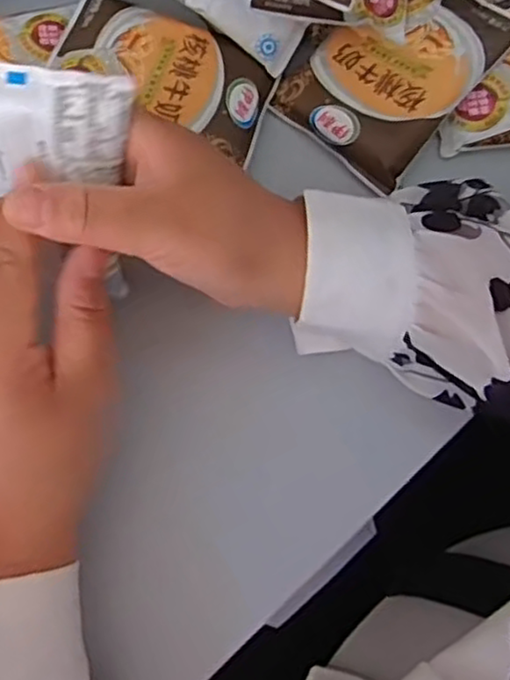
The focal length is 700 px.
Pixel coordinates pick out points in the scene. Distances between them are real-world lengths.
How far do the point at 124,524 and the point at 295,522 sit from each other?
8.8 centimetres

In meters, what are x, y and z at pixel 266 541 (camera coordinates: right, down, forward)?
(0.006, 0.100, 0.393)

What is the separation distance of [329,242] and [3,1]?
0.948ft

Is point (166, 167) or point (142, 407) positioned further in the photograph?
point (142, 407)

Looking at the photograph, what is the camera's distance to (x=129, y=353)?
381 millimetres

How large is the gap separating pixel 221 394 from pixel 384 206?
0.453 feet

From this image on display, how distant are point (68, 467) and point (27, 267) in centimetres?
8.0

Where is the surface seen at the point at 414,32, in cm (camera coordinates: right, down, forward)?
(9.4, -17.9, 38.7)

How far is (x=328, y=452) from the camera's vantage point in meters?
0.390

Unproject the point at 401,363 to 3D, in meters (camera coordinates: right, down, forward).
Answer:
(0.071, 0.009, 0.347)

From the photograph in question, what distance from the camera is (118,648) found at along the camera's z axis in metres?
0.373

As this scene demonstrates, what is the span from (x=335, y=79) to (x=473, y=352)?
185 mm

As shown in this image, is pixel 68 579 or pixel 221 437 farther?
pixel 221 437

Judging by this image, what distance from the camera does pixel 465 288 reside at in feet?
0.997

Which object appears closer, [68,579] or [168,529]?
[68,579]

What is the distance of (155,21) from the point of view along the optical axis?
1.303ft

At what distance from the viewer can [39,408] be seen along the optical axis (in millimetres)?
275

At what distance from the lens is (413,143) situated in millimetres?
389

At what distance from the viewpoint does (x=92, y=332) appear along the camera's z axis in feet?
0.948

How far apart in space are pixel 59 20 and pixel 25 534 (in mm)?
300

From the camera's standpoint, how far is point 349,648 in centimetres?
46.9
